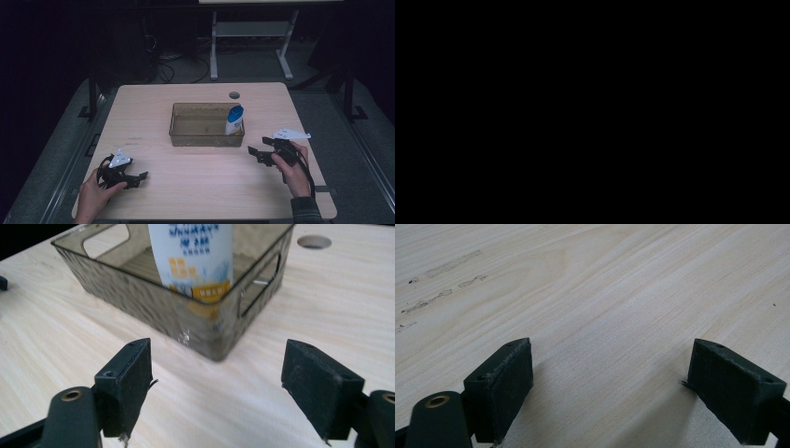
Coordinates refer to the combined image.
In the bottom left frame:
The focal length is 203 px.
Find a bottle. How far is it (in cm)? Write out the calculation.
Location: (193, 256)
Edge pixels: (155, 263), (232, 263)
Span in pixels = 232 − 155 = 77 px
True span ≈ 5.9 cm
Distance from the camera = focal length × true span / span in pixels = 203 × 5.9 / 77 = 15.6 cm
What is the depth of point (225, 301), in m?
0.147
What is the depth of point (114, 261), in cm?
33.6
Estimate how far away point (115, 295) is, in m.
0.243
